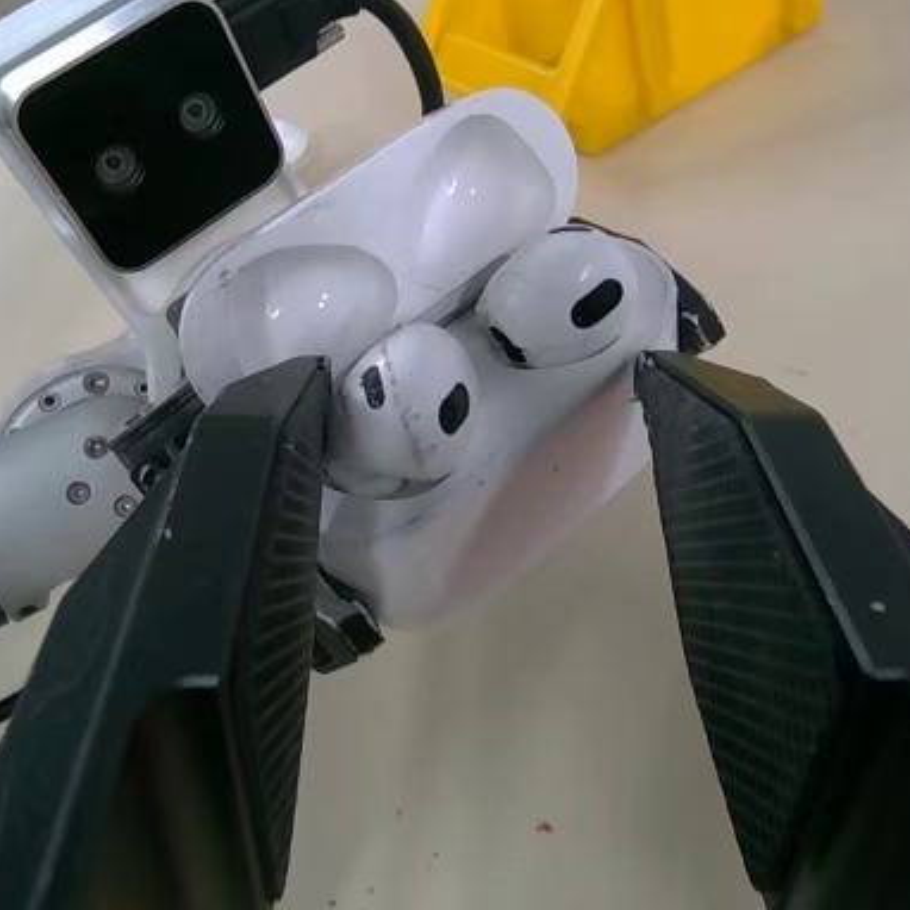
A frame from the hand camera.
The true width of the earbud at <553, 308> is 1.8cm.
